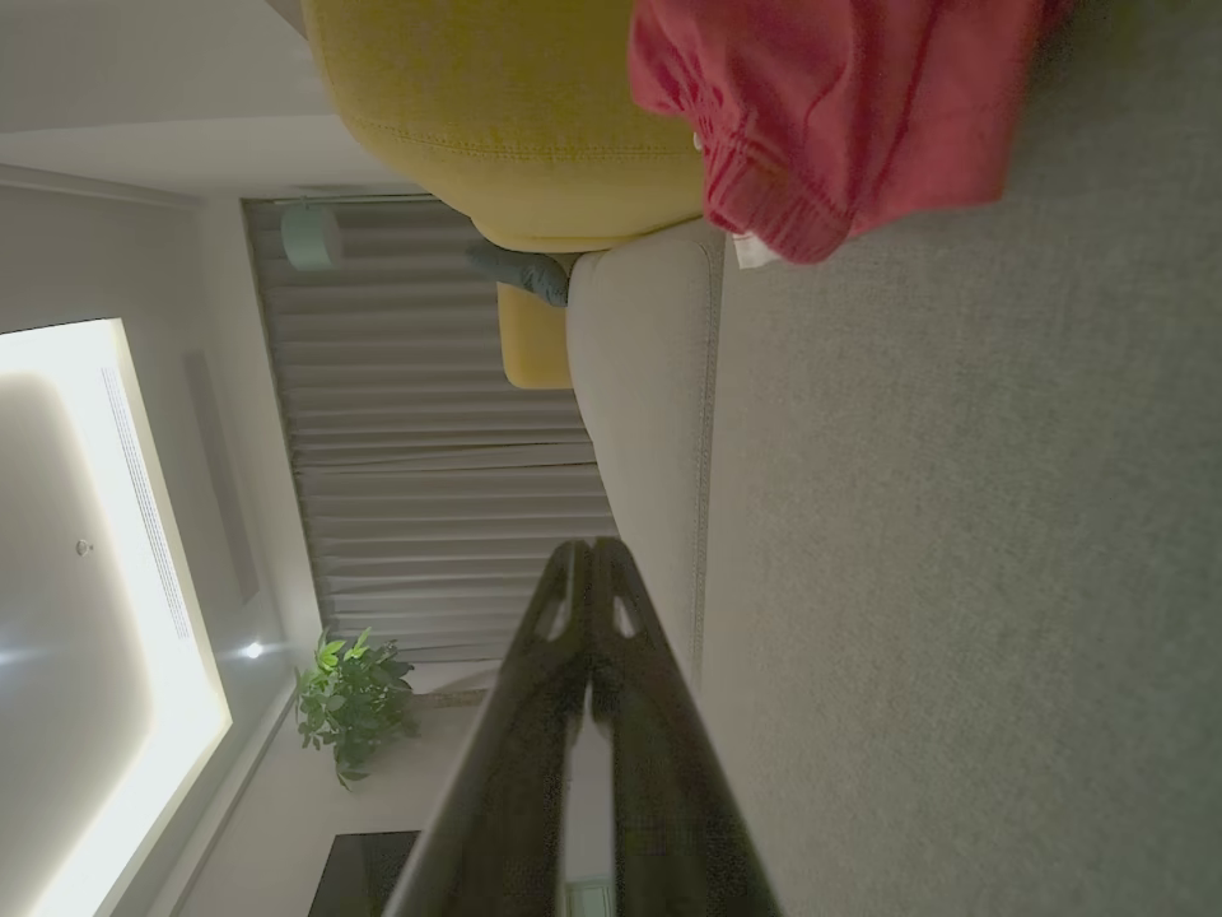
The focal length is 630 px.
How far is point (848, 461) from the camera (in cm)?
21.8
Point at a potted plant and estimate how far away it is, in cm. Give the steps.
Pixel: (354, 701)
Opposite edges: (303, 741), (398, 656)
Span in the image = √((398 − 303)² + (741 − 656)²) = 127 px
Physical span ≈ 70.6 cm
Depth = focal length × physical span / span in the image = 630 × 70.6 / 127 = 350.2 cm
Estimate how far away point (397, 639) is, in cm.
442.8
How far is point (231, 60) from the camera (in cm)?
153.5
